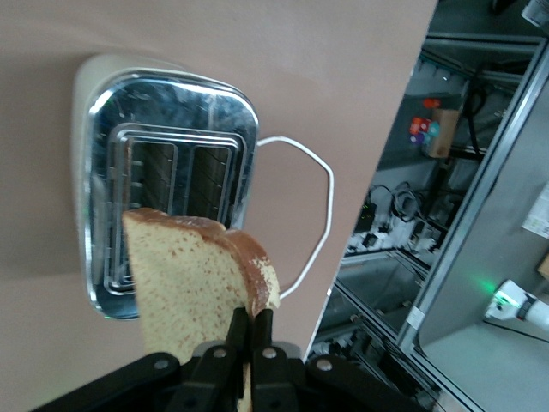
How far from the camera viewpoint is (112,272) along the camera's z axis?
0.310 m

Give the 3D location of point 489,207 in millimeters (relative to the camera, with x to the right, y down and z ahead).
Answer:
(724, 0, 1120)

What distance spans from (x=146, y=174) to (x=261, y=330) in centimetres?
21.4

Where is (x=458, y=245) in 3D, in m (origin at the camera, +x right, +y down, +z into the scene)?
(0.635, 0.132, 1.153)

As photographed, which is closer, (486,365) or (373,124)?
(373,124)

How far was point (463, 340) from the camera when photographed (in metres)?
1.499

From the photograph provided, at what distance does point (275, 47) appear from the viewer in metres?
0.482

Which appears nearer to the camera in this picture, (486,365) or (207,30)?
(207,30)

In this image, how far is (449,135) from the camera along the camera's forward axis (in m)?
1.742

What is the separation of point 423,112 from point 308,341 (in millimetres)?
1358

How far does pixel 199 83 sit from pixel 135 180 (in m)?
0.100

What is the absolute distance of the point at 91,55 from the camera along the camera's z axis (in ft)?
1.224

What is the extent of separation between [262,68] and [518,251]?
1.551 m

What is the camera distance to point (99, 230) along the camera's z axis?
28.6 cm

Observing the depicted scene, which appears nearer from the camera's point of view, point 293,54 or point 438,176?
point 293,54

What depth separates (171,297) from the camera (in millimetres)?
198

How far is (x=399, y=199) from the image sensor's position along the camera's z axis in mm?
1917
